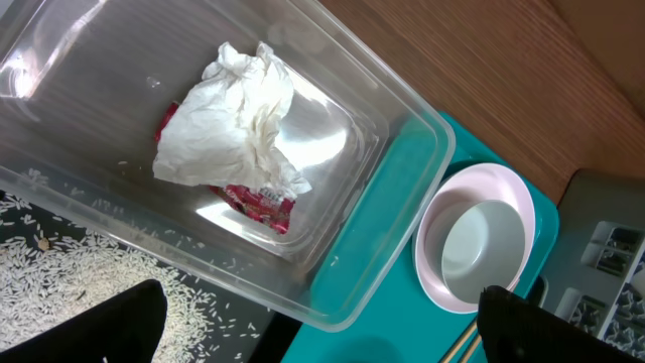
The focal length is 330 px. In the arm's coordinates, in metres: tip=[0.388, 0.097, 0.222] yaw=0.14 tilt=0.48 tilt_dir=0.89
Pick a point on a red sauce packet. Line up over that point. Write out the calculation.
Red sauce packet: pixel (263, 206)
Going straight down, the gripper lands at: (240, 193)
Gap right in the picture: about 0.018 m
Gap up in the picture: about -0.013 m
Picture right, in the arm's axes = (cos(yaw), sin(yaw)) = (cos(0.14), sin(0.14)) = (0.990, 0.140)
Picture up, in the arm's axes = (-sin(yaw), cos(yaw)) = (-0.140, 0.990)
Move = gap right * picture right + gap up * picture up = 0.018 * (0.990, 0.140) + (-0.013) * (-0.140, 0.990) = (0.020, -0.010) m
Goal = tip + move = (0.388, 0.097) + (0.020, -0.010) = (0.408, 0.087) m
Distance to move = sqrt(0.020^2 + (-0.010)^2) = 0.022 m
Lined up before moving (within 0.02 m)? 0.022 >= 0.02, so no
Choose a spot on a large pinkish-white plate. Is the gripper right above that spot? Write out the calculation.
Large pinkish-white plate: pixel (487, 182)
Going straight down, the gripper lands at: (240, 193)
Gap right in the picture: about 0.295 m
Gap up in the picture: about -0.005 m, after correcting for the viewing angle (in raw pixels, the point is above the landing spot)
Picture right, in the arm's axes = (cos(yaw), sin(yaw)) = (cos(0.14), sin(0.14)) = (0.990, 0.140)
Picture up, in the arm's axes = (-sin(yaw), cos(yaw)) = (-0.140, 0.990)
Move = gap right * picture right + gap up * picture up = 0.295 * (0.990, 0.140) + (-0.005) * (-0.140, 0.990) = (0.293, 0.036) m
Goal = tip + move = (0.388, 0.097) + (0.293, 0.036) = (0.681, 0.133) m
Distance to move = sqrt(0.293^2 + 0.036^2) = 0.295 m
Lined up (within 0.02 m)? 0.295 >= 0.02, so no
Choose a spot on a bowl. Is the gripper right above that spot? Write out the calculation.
Bowl: pixel (478, 231)
Going straight down, the gripper lands at: (240, 193)
Gap right in the picture: about 0.290 m
Gap up in the picture: about -0.067 m
Picture right, in the arm's axes = (cos(yaw), sin(yaw)) = (cos(0.14), sin(0.14)) = (0.990, 0.140)
Picture up, in the arm's axes = (-sin(yaw), cos(yaw)) = (-0.140, 0.990)
Move = gap right * picture right + gap up * picture up = 0.290 * (0.990, 0.140) + (-0.067) * (-0.140, 0.990) = (0.296, -0.026) m
Goal = tip + move = (0.388, 0.097) + (0.296, -0.026) = (0.684, 0.071) m
Distance to move = sqrt(0.296^2 + (-0.026)^2) = 0.297 m
Lined up (within 0.02 m)? 0.297 >= 0.02, so no
